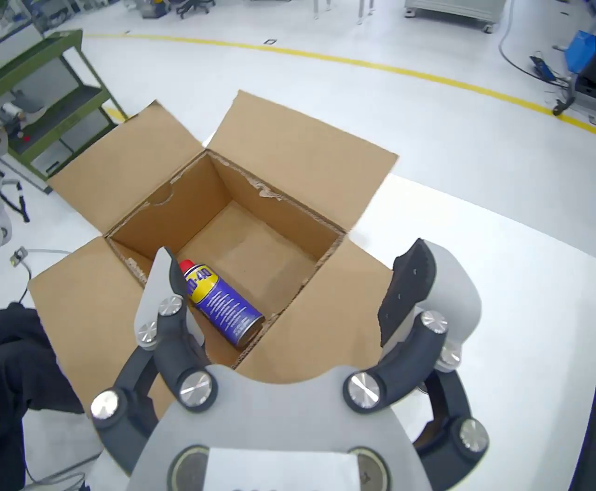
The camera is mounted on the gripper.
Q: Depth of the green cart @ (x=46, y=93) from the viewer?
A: 1239 millimeters
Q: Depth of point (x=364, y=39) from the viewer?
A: 2116 millimeters
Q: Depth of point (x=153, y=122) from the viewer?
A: 416 millimeters
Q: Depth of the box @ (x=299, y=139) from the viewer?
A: 346 millimeters
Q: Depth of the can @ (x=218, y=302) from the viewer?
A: 379 millimeters
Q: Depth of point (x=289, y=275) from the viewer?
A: 451 millimeters
